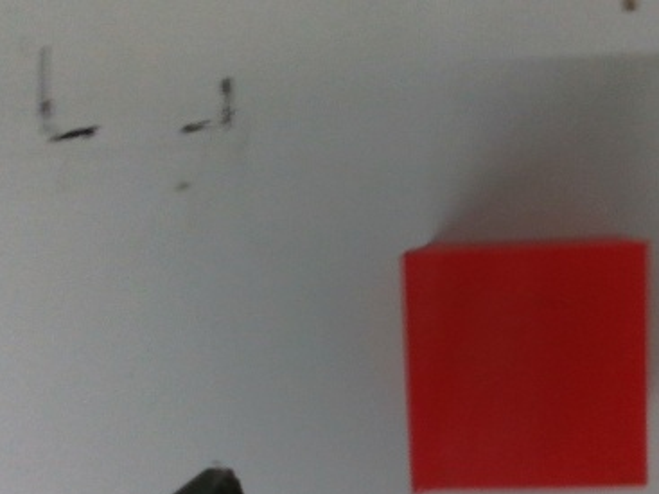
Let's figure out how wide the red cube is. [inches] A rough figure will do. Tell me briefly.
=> Roughly 2 inches.
